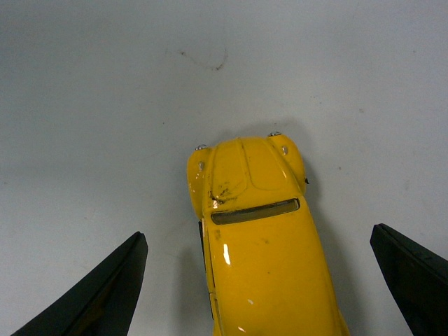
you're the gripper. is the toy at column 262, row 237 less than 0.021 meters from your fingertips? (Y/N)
Y.

